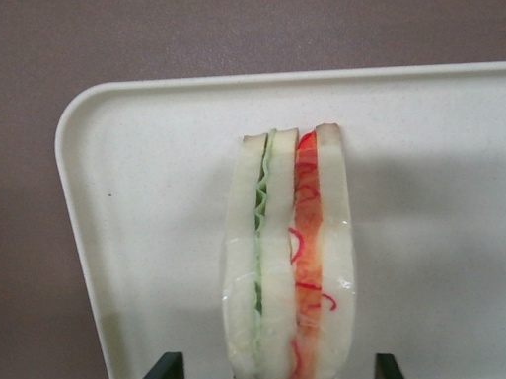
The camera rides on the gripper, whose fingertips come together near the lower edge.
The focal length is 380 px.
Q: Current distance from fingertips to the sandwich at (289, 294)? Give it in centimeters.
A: 4.1
